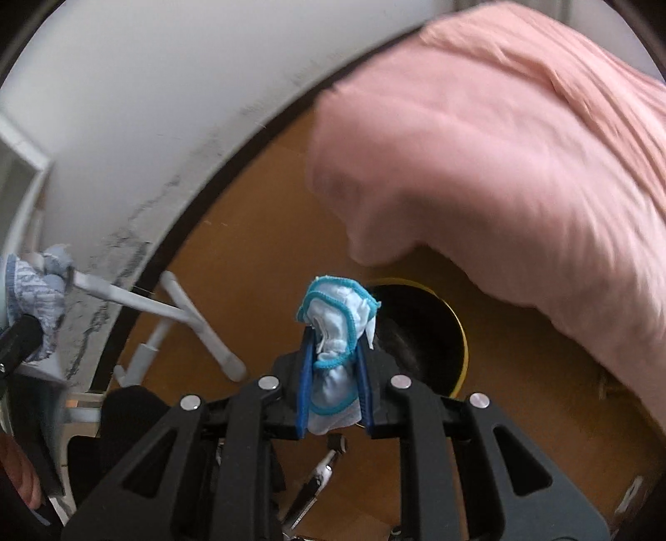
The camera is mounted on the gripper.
Point (483, 312) or point (295, 236), farther from camera? Tell me briefly. Comparing how far point (483, 312) and point (295, 236) are from the camera, the farther is point (295, 236).
Is point (165, 320) nearer to the point the photo was taken from than the brown wood floor at (249, 232)? Yes or no? Yes.
What is the distance between the camera and point (469, 331)? Tell me briefly. Measured from the camera, point (469, 331) is 557 mm away.
From where this photo was taken, how far away is point (456, 89)? Tell me briefly. Measured from the camera, point (456, 89) is 297 mm away.
Check whether the distance from the camera to point (551, 310) exceeds 100 mm. Yes or no? Yes.
what is distance of point (378, 273) to the camera
Tell me briefly. Looking through the camera, point (378, 273) is about 662 mm away.
Report the point-to-point distance between the brown wood floor at (249, 232) and point (456, 89). Tell me briefly. Straight-line distance, the brown wood floor at (249, 232) to point (456, 89): 718 mm.
How far is point (469, 331) away from point (165, 320)? Tell me briefly. The straight-line distance between point (469, 331) and point (165, 320) is 852 mm.
